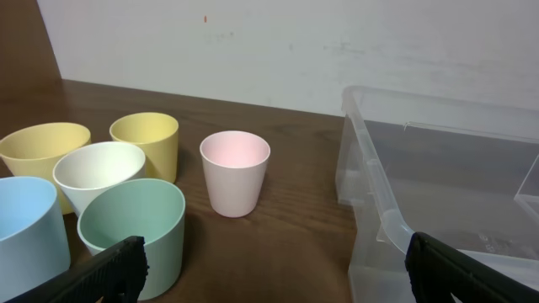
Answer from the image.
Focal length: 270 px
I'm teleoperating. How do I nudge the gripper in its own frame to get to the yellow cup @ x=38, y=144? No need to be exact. 26 centimetres left, 5 centimetres down, 21 centimetres forward
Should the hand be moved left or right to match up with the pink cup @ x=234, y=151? left
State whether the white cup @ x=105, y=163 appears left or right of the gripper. left
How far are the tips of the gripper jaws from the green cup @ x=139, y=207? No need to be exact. around 20 centimetres
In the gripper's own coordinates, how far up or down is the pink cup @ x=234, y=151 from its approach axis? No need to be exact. 8 centimetres down
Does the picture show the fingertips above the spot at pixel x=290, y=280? yes
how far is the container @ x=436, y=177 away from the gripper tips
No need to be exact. around 41 centimetres
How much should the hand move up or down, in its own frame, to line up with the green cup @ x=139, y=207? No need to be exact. 9 centimetres down
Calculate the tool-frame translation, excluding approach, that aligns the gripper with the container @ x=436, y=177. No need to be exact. 26 centimetres right, 15 centimetres down
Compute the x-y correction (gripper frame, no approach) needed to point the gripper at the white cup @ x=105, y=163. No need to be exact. 18 centimetres left, 7 centimetres down
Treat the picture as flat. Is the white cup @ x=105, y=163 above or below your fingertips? above
